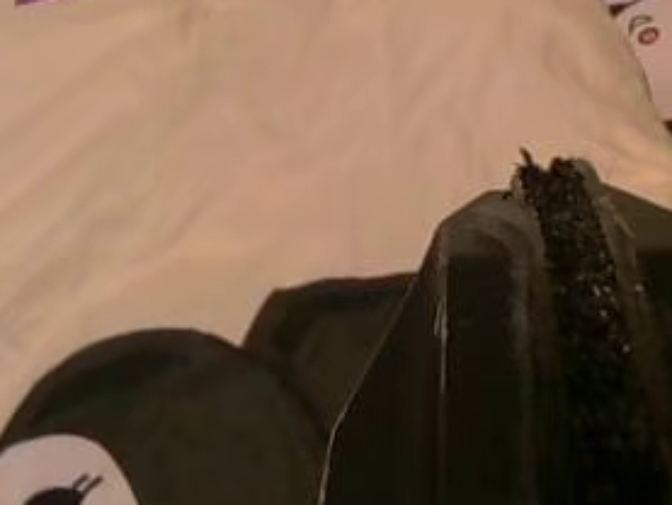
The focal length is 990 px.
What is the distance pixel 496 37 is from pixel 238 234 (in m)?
0.108

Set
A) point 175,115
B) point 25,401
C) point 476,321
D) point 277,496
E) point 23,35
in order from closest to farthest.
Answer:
1. point 476,321
2. point 277,496
3. point 25,401
4. point 175,115
5. point 23,35

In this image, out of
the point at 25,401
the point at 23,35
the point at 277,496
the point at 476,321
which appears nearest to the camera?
the point at 476,321

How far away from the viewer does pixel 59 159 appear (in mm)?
353

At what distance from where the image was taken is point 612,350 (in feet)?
0.236

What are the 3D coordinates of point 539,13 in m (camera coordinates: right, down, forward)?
(0.070, -0.082, 0.333)

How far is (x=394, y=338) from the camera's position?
8.2 cm

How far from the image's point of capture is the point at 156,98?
1.177 feet

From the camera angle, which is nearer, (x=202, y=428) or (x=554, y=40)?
(x=202, y=428)

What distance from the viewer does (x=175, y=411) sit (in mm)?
283

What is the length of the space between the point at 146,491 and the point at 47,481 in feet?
0.103

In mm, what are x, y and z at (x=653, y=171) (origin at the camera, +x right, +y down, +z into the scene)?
(94, -24, 289)

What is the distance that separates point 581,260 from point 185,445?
0.212m

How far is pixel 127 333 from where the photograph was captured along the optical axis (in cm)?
30.2

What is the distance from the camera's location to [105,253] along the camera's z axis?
0.321 m

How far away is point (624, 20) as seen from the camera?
1.419 ft

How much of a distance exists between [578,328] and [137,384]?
23.1 centimetres

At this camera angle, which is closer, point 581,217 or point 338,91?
point 581,217

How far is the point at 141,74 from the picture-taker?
0.371 metres

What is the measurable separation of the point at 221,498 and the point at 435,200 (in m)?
0.102

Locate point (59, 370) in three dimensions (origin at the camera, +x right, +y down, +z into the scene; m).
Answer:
(-0.079, 0.033, 0.303)

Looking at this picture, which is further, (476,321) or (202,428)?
(202,428)

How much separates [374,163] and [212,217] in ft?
0.174
